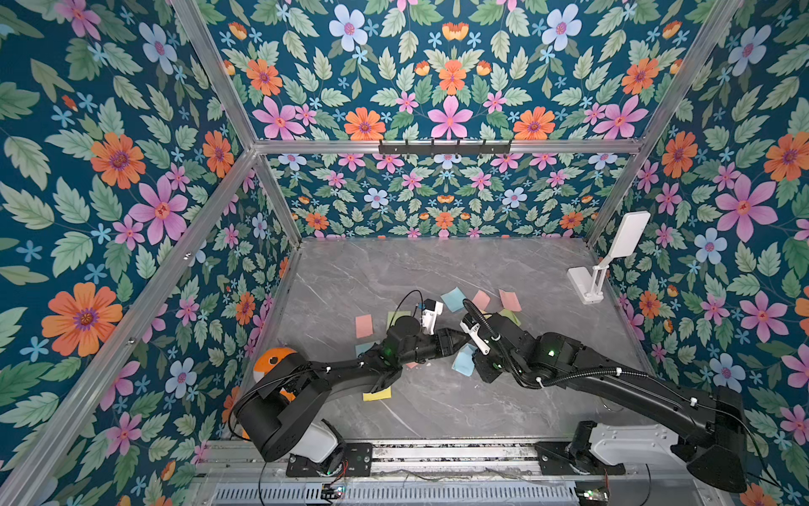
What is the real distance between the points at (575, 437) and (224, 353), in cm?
92.1
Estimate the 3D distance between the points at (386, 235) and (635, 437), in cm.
97.6
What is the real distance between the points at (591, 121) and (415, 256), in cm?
70.8
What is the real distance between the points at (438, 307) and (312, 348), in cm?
43.8
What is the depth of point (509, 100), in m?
0.86
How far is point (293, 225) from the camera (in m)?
1.20
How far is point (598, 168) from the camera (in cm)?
102.7
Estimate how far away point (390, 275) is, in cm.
112.1
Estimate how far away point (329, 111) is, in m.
0.88
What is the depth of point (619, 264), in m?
1.11
